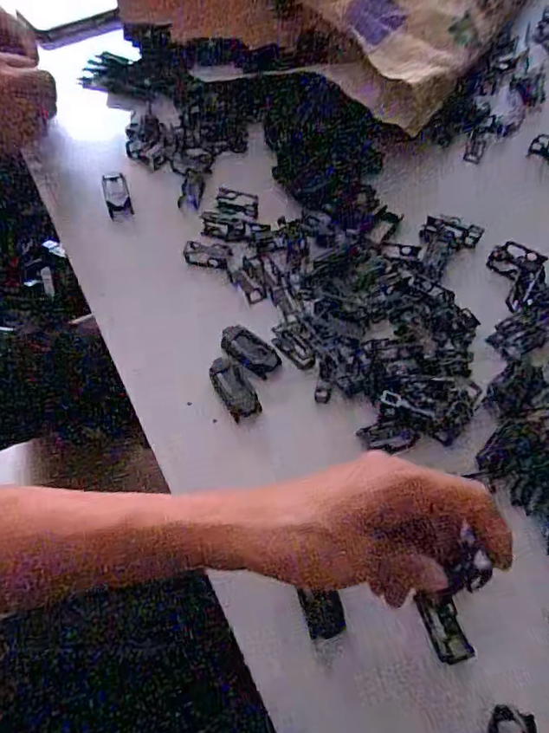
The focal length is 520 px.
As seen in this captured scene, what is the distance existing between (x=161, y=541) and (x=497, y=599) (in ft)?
0.690

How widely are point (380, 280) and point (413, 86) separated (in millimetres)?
213

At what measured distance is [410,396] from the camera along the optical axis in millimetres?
374

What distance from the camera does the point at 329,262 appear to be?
1.494ft

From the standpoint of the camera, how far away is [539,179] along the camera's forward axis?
54.6 centimetres

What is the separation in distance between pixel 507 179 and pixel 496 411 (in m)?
0.287

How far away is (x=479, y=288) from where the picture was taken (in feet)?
1.467

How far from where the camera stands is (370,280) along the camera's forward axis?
0.446m

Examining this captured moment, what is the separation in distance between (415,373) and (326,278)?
115mm

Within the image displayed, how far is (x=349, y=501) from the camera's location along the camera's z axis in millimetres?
243

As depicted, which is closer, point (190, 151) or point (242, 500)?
point (242, 500)

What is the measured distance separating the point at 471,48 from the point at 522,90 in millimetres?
116

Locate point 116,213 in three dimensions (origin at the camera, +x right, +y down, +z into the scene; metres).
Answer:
(-0.144, -0.139, 0.476)

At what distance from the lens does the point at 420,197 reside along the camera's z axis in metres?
0.504

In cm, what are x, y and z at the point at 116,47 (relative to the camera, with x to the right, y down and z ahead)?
(-18.5, -37.3, 61.1)

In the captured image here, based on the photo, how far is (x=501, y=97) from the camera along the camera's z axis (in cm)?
62.4

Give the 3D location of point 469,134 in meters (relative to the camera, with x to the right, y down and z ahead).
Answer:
(0.211, -0.251, 0.566)

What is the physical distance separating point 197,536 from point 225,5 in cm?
61.0

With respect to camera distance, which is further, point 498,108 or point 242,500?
point 498,108

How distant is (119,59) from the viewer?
1.988 feet

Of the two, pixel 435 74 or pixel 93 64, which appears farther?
pixel 93 64

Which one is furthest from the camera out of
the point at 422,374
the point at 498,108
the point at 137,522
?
the point at 498,108

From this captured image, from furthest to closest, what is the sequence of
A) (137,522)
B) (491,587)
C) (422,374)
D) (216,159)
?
(216,159) > (422,374) > (491,587) > (137,522)
